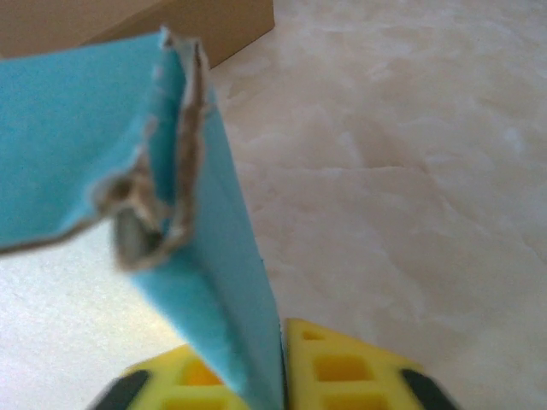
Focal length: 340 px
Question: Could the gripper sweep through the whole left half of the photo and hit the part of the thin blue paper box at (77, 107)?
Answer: yes

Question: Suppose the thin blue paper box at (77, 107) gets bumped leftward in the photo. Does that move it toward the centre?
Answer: no

